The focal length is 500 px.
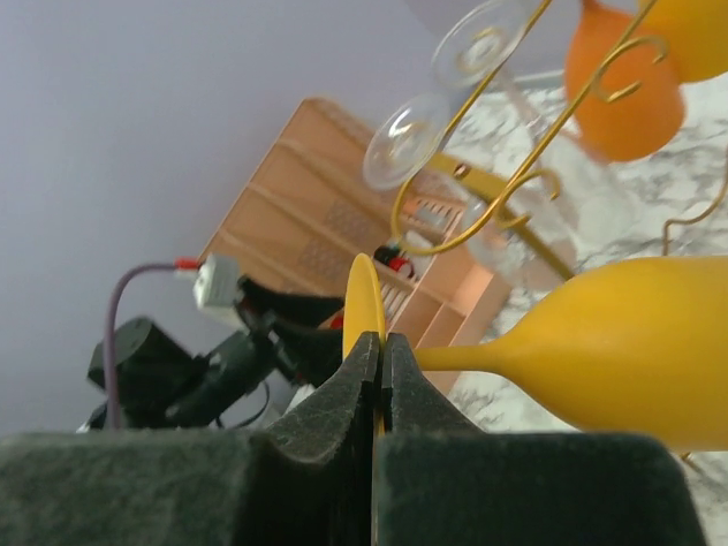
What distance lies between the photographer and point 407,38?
2.983ft

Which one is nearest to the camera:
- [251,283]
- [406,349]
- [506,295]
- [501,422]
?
[406,349]

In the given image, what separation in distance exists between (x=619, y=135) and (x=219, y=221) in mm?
634

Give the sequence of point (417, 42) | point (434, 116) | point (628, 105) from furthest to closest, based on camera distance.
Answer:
point (417, 42) > point (628, 105) > point (434, 116)

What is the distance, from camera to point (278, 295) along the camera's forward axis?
0.557 m

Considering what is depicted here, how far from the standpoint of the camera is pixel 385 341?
135 mm

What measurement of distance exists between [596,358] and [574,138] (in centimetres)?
25.7

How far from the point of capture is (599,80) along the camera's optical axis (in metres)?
0.327

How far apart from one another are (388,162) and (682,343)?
0.193m

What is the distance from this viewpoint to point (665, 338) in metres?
0.159

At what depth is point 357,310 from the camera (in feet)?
0.581

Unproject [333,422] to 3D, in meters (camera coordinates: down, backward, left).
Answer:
(0.024, -0.082, 0.005)

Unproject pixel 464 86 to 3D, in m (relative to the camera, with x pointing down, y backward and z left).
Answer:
(-0.113, -0.300, -0.062)

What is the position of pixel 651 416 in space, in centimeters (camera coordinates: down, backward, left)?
(4.9, -16.1, -9.8)

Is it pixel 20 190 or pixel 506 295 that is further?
pixel 20 190

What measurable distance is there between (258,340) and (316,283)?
34.1cm

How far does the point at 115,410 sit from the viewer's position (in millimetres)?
439

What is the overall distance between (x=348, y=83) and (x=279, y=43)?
0.431 ft

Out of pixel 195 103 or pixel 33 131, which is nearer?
pixel 33 131

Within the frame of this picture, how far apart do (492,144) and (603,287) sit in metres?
0.708

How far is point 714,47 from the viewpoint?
33.8 centimetres

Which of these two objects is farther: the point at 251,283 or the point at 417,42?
the point at 417,42

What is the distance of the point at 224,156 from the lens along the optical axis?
815mm
